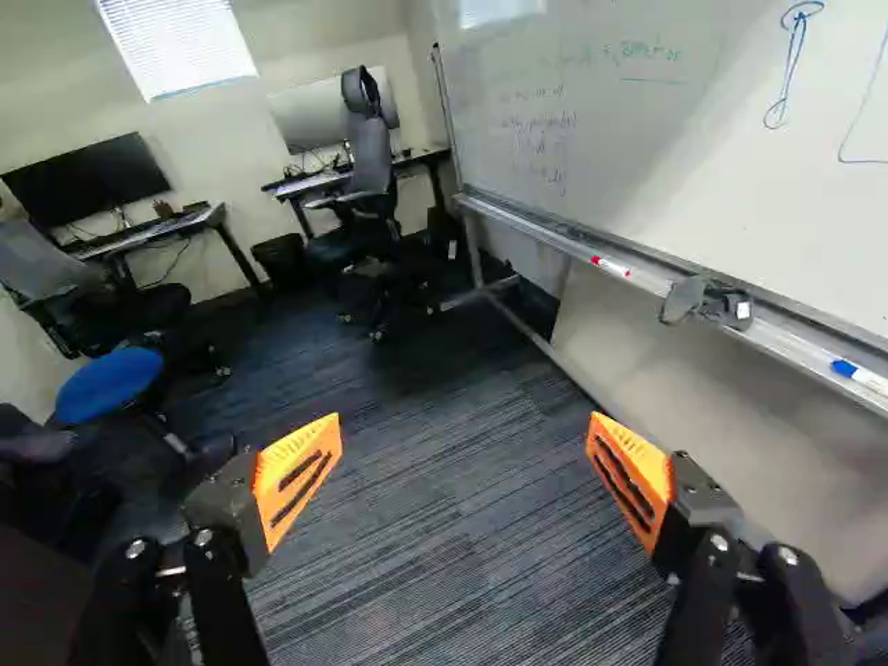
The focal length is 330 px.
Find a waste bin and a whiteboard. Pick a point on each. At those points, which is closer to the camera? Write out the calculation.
Waste bin: at (282, 255), depth ≈ 259.6 cm
Whiteboard: at (645, 121), depth ≈ 64.5 cm
Depths: 64.5 < 259.6
Closer: whiteboard
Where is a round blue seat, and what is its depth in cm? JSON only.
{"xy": [106, 385], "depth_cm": 106.5}
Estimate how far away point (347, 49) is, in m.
2.263
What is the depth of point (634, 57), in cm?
61.6
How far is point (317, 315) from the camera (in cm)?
236.4
